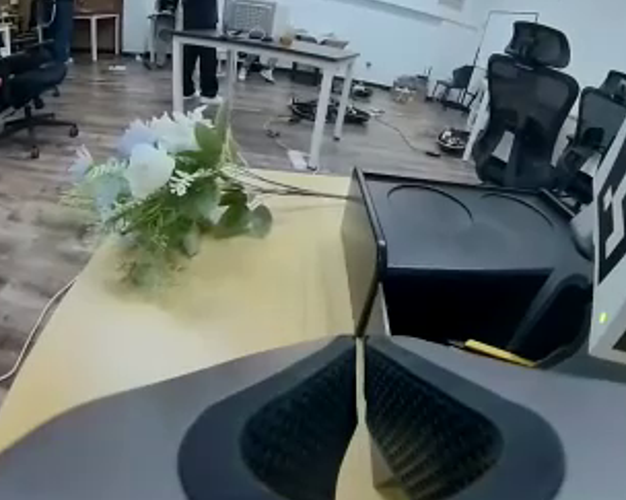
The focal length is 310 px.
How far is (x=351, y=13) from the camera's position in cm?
401.5

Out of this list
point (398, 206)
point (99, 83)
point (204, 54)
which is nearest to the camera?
point (398, 206)

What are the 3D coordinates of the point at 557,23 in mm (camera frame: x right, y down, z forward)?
(2986, -2712, 2463)

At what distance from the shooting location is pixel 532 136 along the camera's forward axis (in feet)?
3.986

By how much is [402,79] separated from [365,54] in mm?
799

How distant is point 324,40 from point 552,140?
3774mm

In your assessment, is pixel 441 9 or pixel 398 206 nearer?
pixel 398 206

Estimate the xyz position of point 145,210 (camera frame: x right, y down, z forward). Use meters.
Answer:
(-0.139, -0.028, 0.245)

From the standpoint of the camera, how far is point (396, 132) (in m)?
3.051

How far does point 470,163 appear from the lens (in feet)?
8.789

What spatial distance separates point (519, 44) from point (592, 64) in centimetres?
251.1

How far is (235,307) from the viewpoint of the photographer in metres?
0.259

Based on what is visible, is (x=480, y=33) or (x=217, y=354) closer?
(x=217, y=354)

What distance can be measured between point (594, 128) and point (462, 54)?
417.8 centimetres

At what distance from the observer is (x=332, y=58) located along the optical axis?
159.8cm

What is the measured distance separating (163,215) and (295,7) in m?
5.249

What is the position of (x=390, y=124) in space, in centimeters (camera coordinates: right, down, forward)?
(86.1, -141.5, 323.9)

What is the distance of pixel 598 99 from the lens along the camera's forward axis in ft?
4.117

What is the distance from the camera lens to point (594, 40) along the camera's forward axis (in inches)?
79.39

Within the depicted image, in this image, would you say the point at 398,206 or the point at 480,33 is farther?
the point at 480,33

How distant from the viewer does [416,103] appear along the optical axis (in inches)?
175.74

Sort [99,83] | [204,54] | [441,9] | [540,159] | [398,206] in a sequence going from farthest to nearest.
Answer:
1. [441,9]
2. [99,83]
3. [204,54]
4. [540,159]
5. [398,206]

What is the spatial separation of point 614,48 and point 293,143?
3390 millimetres
